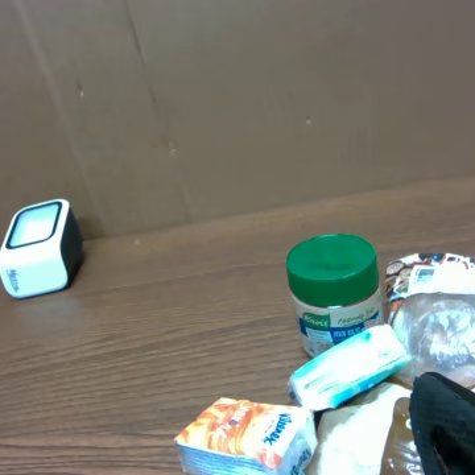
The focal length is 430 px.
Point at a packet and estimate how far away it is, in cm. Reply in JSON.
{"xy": [247, 437], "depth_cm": 24.3}
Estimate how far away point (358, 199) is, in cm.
57.6
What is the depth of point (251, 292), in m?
0.449
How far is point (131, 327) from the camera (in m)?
0.446
